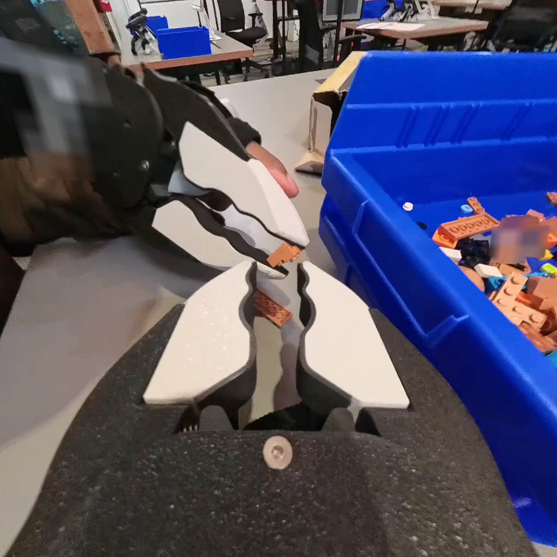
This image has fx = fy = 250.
### How far off is the blue bin near 413,272 from whoever took this picture?
about 11.1 cm

### What is the distance between the camera and pixel 326,255?
about 25.2 cm

### Going by depth from the camera, is pixel 93,340 the nearer one relative to pixel 196,222?
no

### Which object lies further away from the lens, pixel 141,311 or pixel 426,362?
pixel 141,311

### From the viewpoint of this shot, is pixel 350,144 under 8.7 cm away?
no

### Pixel 330,190 — depth?
about 17.8 cm

### Can you measure pixel 141,311 to the blue bin near 413,272?
about 21.4 cm

